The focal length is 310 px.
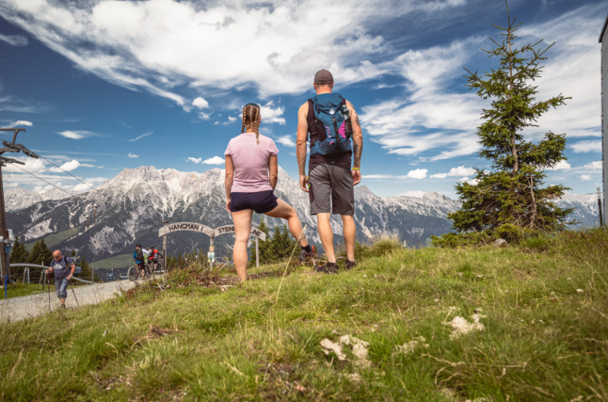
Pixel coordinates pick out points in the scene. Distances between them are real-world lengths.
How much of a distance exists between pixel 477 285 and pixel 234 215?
359 cm

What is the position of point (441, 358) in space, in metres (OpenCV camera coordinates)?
(0.77, 0.88, 1.73)

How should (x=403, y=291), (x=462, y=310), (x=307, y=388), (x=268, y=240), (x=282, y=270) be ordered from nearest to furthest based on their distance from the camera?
1. (x=307, y=388)
2. (x=462, y=310)
3. (x=403, y=291)
4. (x=282, y=270)
5. (x=268, y=240)

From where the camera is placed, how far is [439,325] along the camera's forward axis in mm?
2122

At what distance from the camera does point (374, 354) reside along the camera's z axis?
188cm

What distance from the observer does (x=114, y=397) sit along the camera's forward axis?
1716 mm

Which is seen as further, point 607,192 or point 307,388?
point 607,192

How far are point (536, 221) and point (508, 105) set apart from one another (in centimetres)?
465

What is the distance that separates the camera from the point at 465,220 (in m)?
12.4

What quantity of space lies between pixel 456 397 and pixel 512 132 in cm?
1393

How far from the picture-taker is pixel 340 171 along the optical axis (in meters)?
4.81

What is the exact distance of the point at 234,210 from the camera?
5.10m

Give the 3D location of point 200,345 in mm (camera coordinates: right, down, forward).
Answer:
(-753, 1047, 2217)

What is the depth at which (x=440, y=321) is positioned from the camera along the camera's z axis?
219 cm

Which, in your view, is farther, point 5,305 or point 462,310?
point 5,305

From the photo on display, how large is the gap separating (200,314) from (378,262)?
3042 mm

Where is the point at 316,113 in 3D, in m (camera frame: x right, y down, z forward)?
(0.20, -1.36, 4.72)

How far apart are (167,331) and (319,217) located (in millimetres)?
2762

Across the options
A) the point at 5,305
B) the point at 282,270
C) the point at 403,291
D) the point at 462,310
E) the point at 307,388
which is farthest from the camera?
the point at 5,305

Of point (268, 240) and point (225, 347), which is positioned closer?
point (225, 347)

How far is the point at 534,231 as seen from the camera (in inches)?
345

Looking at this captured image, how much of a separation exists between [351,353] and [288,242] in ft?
181

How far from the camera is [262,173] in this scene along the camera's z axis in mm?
5039
